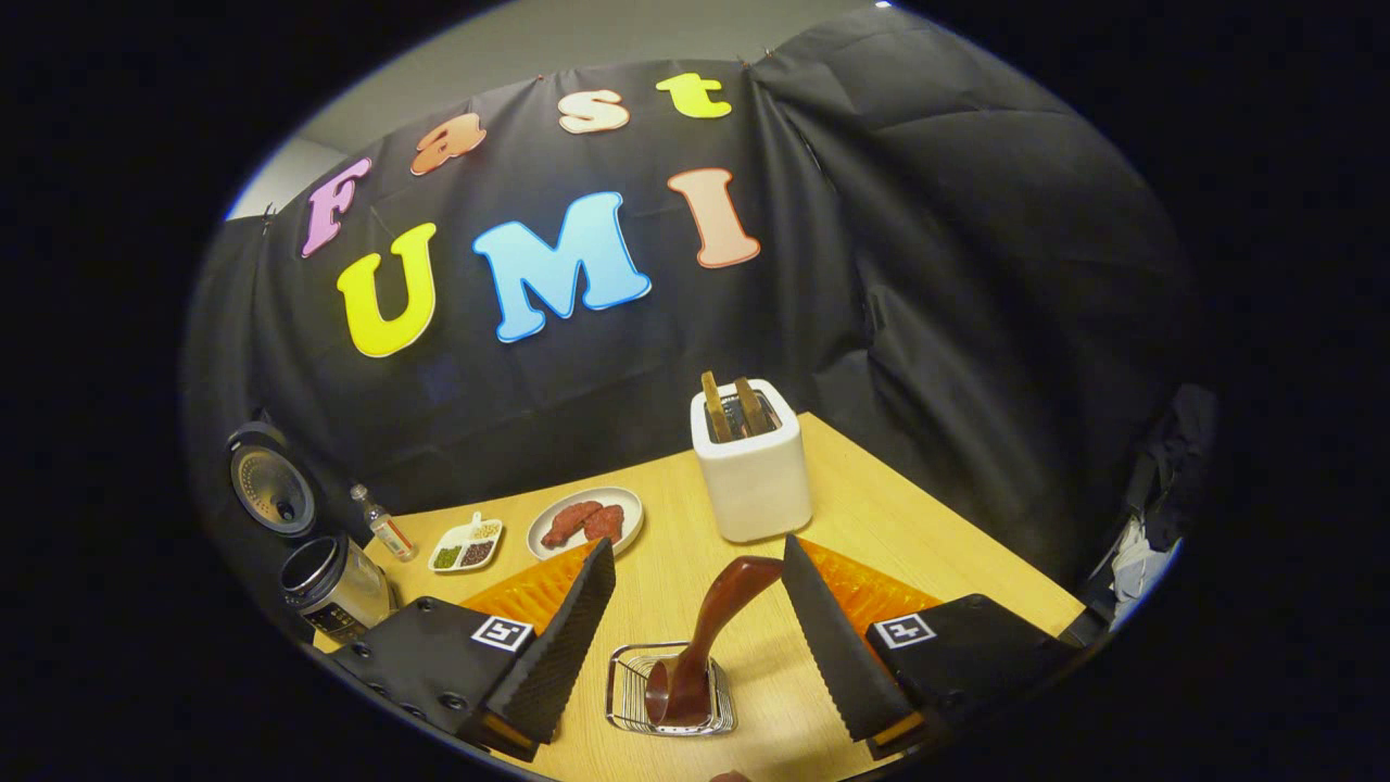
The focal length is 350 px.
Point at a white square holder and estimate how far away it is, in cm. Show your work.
Position in the image: (755, 465)
Opposite edges: (703, 474), (801, 446)
Apparent span = sqrt((801 - 703)^2 + (474 - 446)^2) = 102 px
Real span: about 11.1 cm
Distance = focal length * real span / apparent span = 350 * 11.1 / 102 = 38.1 cm
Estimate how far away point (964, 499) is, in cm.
58.3
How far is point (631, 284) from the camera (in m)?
0.738
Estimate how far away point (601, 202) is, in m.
0.675
